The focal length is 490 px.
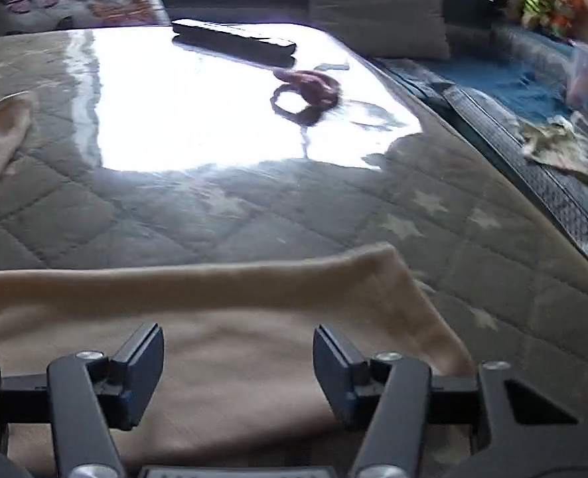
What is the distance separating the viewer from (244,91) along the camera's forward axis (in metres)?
0.42

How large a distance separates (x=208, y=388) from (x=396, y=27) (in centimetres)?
189.9

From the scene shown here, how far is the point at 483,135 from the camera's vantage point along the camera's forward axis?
1339 millimetres

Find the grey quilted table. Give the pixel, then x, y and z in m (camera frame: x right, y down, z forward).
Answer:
(237,214), at (-0.030, -0.013, 0.266)

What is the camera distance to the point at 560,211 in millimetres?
1092

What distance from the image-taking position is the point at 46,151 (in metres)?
0.30

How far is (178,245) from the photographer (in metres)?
0.24

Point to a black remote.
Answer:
(235, 40)

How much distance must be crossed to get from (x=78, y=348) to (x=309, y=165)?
0.648 ft

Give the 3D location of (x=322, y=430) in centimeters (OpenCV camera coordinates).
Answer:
(1.1, 6.7, 16.4)

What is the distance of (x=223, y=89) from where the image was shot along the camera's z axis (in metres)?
0.42

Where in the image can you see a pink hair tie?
[307,87]

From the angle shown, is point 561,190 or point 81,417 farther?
point 561,190

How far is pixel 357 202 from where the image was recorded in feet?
0.96

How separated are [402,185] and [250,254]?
12.6cm

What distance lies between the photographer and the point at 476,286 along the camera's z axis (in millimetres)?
242

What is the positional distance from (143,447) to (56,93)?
345mm

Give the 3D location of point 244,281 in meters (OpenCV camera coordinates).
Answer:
(-0.021, 0.018, 0.207)

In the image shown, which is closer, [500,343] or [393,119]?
[500,343]

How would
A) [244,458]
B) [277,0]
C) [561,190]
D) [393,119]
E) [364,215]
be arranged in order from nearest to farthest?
1. [244,458]
2. [364,215]
3. [393,119]
4. [561,190]
5. [277,0]
